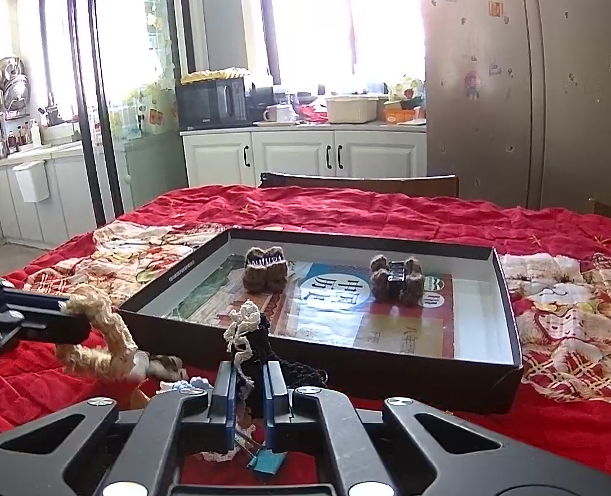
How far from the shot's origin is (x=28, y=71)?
124.13 inches

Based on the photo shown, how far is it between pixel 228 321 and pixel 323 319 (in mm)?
87

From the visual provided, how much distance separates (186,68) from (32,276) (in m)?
2.28

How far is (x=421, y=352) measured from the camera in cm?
31.8

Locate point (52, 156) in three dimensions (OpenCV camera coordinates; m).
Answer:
(-1.760, -0.678, 2.521)

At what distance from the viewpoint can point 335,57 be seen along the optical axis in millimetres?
2286

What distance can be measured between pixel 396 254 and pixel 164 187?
2.11m

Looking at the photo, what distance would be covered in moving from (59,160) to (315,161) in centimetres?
178.6

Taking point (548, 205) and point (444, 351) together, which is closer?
point (444, 351)

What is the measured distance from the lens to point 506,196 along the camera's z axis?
1411 mm

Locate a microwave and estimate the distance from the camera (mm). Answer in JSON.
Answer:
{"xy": [212, 102], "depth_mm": 2152}

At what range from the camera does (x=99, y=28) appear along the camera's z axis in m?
1.73

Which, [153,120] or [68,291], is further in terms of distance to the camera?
[153,120]

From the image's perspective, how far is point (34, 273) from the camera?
0.51m

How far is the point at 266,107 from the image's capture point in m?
2.25

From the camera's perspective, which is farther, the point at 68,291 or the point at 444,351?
the point at 68,291

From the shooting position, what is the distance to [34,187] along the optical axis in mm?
2547

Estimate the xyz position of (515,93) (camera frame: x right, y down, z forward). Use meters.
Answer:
(0.751, -0.545, 1.277)
